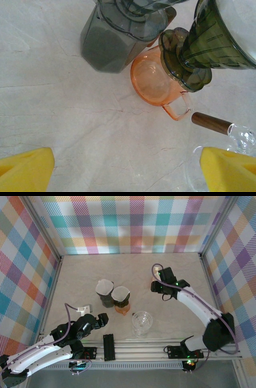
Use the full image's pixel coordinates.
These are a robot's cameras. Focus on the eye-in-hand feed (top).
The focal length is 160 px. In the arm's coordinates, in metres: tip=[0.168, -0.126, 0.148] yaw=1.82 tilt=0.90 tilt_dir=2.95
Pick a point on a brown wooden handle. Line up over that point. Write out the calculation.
Brown wooden handle: pixel (210, 122)
Going straight down, the gripper lands at: (77, 153)
Error right in the picture ≈ 0.189 m
Error up in the picture ≈ 0.044 m
Picture right, in the arm's axes = (cos(yaw), sin(yaw)) = (cos(1.82), sin(1.82)) = (-0.247, 0.969)
Picture up, in the arm's axes = (-sin(yaw), cos(yaw)) = (-0.969, -0.247)
Move = error right × picture right + error up × picture up = 0.189 × (-0.247, 0.969) + 0.044 × (-0.969, -0.247) = (-0.089, 0.172) m
Target = tip + move = (0.168, -0.126) + (-0.089, 0.172) = (0.079, 0.046) m
Distance to move = √((-0.089)² + 0.172²) = 0.194 m
Lined up to begin with (within 0.02 m)? 0.194 ≥ 0.02, so no
